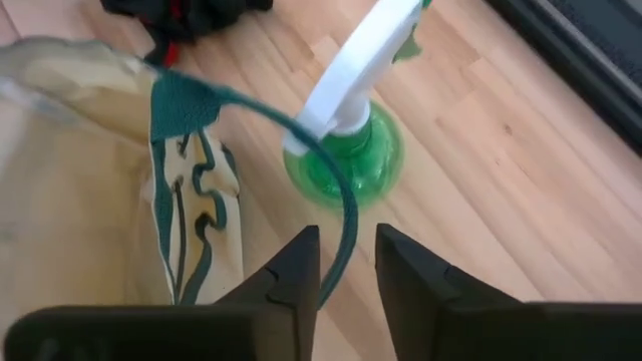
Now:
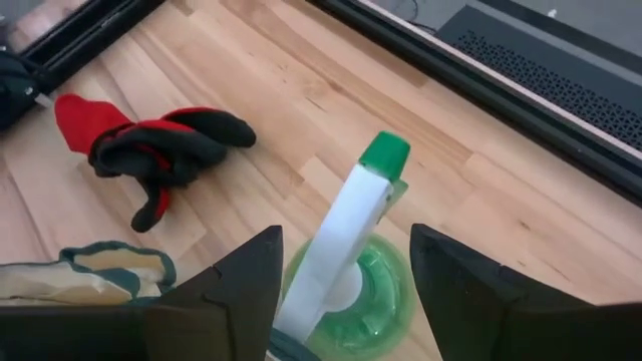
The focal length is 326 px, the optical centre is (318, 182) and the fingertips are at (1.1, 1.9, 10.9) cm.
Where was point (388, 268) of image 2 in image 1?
[386, 138]
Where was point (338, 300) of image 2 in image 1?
[345, 122]
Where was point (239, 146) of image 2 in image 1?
[254, 8]
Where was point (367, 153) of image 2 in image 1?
out of view
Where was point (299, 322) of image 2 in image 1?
[315, 119]
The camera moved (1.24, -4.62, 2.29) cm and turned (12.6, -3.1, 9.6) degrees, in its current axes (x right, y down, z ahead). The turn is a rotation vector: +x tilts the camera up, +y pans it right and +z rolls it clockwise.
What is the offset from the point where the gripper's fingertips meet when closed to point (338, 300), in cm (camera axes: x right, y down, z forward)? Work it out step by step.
Same point in image 1: (345, 122)
Lens distortion: small
Corrected for the turn = (345, 122) rotated by (-12.6, 3.1, -9.6) degrees = (358, 189)
Parallax in y = 189 - 300 = -111 px
Pixels from centre = 189 - 182 = 7 px
Depth = (focal length * move down - pixels from centre * move ahead) / parallax = (326 * (-4.62) - 7 * 2.29) / (-111) = (-1506.12 - 16.03) / (-111) = -1522.15 / (-111) = 13.7 cm
Right of the camera = (x - centre x) * depth / focal length = (338 - 318) * 13.7 / 326 = 0.8 cm
Down from the camera = (y - centre y) * depth / focal length = (300 - 182) * 13.7 / 326 = 5.0 cm
From the fingertips = (right, down, depth) - fingertips = (0.8, 5.0, 13.7) - (1.1, 1.9, 10.9) = (-0.3, 3.1, 2.8) cm
Between the fingers? no
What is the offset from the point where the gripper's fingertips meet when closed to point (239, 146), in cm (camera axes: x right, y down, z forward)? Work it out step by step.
Same point in image 1: (254, 8)
Lens distortion: small
Corrected for the turn = (254, 8) rotated by (-12.6, 3.1, -9.6) degrees = (257, 103)
Parallax in y = 103 - 146 = -43 px
Pixels from centre = 103 - 182 = -79 px
Depth = (focal length * move down - pixels from centre * move ahead) / parallax = (326 * (-4.62) - (-79) * 2.29) / (-43) = (-1506.12 - (-180.91)) / (-43) = -1325.21 / (-43) = 30.8 cm
Right of the camera = (x - centre x) * depth / focal length = (239 - 318) * 30.8 / 326 = -7.5 cm
Down from the camera = (y - centre y) * depth / focal length = (146 - 182) * 30.8 / 326 = -3.4 cm
From the fingertips = (right, down, depth) - fingertips = (-7.5, -3.4, 30.8) - (1.1, 1.9, 10.9) = (-8.6, -5.3, 19.9) cm
Between the fingers? no
